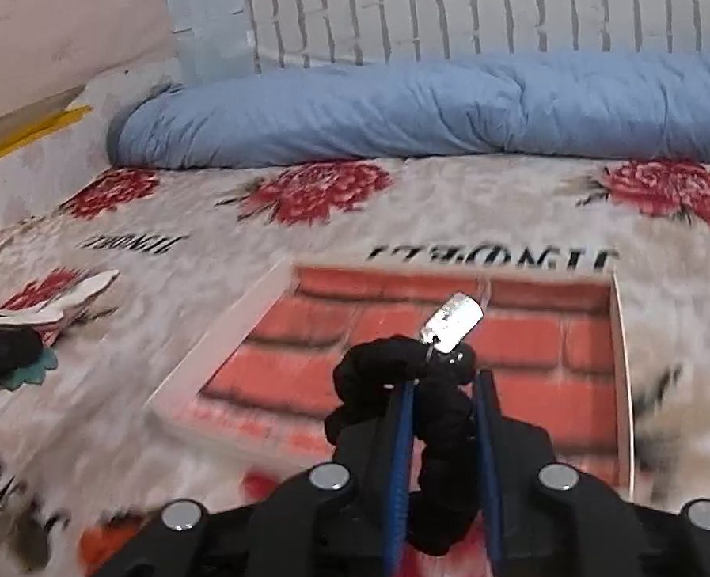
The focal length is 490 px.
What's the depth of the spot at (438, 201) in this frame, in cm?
About 65.9 centimeters.
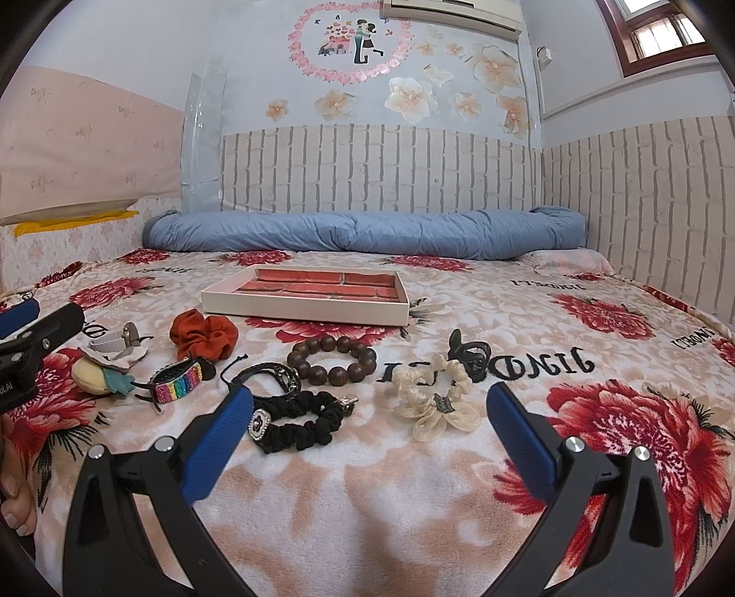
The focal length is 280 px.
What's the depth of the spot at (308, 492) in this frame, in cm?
About 13.1 centimeters.
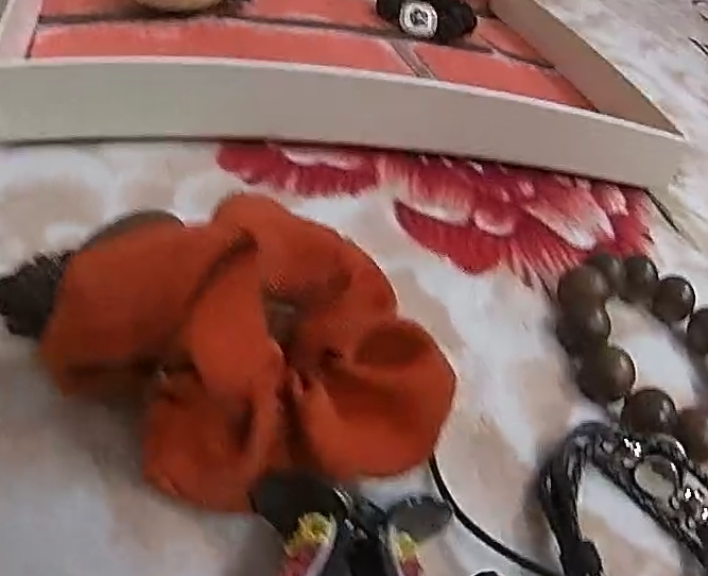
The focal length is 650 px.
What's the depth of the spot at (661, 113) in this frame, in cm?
About 33.2 centimeters.
